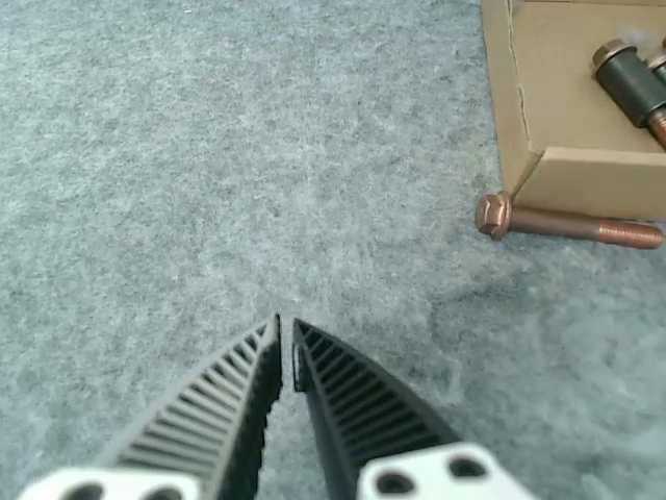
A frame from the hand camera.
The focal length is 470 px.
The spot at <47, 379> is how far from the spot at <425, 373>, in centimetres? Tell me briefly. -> Just about 14.3 cm.
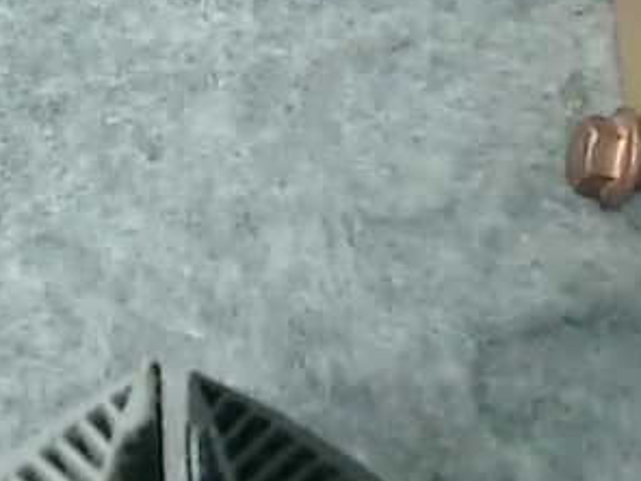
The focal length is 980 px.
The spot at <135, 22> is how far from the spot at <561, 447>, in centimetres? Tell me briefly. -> Just about 13.2 cm.
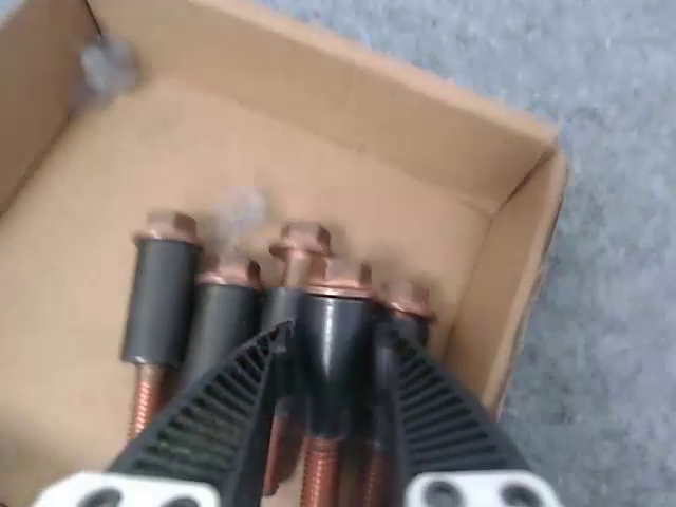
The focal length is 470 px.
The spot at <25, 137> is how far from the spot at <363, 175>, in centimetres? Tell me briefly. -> Just about 11.4 cm.
